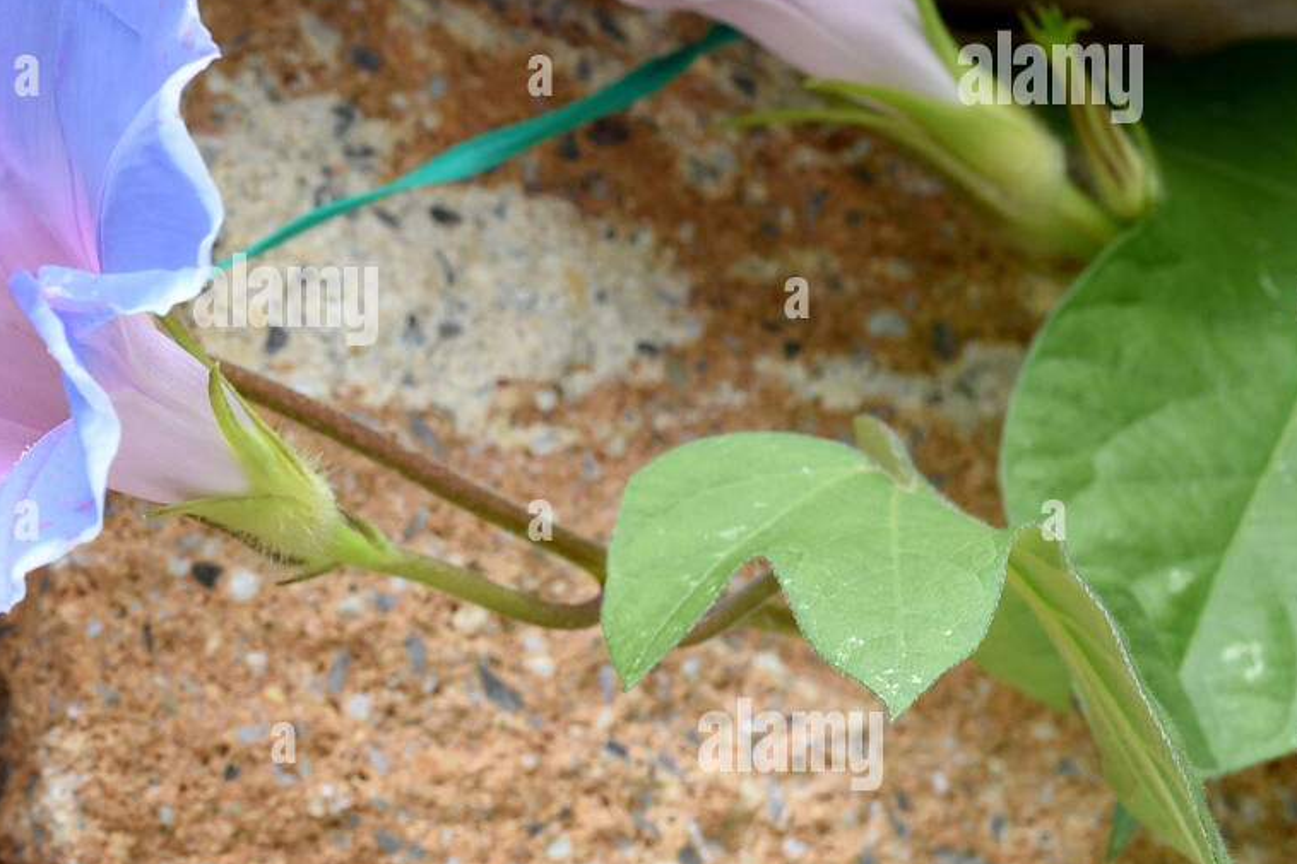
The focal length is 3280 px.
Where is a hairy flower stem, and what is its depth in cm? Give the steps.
Location: (416, 471)
Edge pixels: (216, 365), (606, 568)
Size in the image = √((606 - 216)² + (568 - 365)²) = 440 px
Real size ≈ 3.3 cm
Depth = focal length × real size / size in the image = 3280 × 3.3 / 440 = 24.6 cm
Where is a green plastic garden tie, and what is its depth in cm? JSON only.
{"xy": [639, 81], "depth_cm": 28.4}
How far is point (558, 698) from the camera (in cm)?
26.9
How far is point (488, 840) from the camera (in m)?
0.26
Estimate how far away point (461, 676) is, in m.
0.27
